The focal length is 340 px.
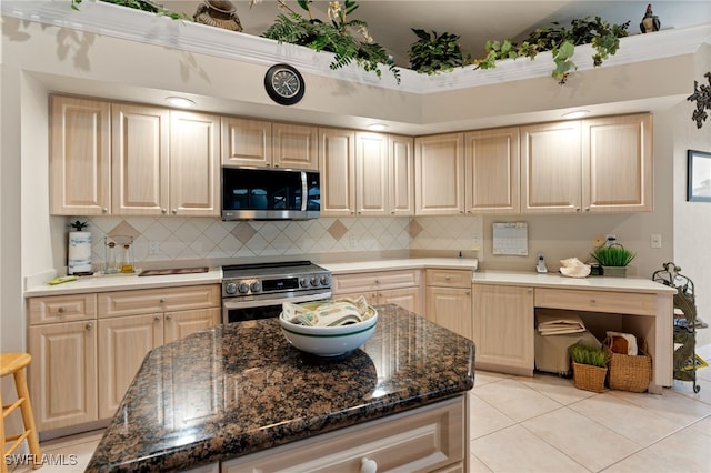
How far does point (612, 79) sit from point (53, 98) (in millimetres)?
4086

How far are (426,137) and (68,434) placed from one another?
148 inches

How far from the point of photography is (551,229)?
339 centimetres

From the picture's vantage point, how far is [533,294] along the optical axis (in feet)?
9.53

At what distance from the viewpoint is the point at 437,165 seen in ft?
11.6

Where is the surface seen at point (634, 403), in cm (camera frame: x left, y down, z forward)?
(-210, 126, 254)

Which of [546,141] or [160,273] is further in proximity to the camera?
[546,141]

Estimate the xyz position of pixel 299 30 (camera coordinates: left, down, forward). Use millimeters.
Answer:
(435, -1598, 2619)

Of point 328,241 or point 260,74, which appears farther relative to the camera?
point 328,241

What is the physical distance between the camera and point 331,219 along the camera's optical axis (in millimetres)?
3594

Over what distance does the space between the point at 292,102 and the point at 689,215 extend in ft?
12.3

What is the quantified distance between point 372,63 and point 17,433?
3542 mm

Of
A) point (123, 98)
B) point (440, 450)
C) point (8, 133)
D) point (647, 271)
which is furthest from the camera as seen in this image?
point (647, 271)

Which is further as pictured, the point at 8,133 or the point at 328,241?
the point at 328,241

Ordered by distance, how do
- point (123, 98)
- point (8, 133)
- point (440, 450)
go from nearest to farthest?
1. point (440, 450)
2. point (8, 133)
3. point (123, 98)

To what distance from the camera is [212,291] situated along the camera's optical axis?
249cm

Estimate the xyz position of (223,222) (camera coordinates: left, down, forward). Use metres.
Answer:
(1.22, -0.13, 3.13)

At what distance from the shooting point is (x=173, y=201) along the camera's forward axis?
104 inches

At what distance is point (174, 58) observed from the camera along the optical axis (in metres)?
2.35

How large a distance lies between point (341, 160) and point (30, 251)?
2358mm

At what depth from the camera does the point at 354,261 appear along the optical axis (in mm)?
3672

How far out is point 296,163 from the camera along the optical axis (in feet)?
9.96

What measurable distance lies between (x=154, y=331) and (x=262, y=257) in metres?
1.15
